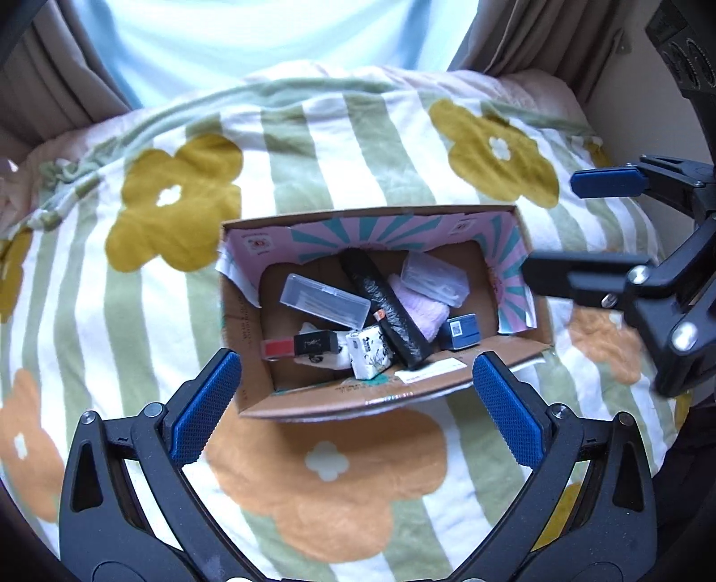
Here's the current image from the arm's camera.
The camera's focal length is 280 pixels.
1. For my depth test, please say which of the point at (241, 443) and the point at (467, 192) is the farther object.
point at (467, 192)
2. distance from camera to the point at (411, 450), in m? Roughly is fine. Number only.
0.28
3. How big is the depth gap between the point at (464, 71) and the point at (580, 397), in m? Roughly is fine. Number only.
0.25
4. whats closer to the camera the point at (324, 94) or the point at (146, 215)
point at (146, 215)
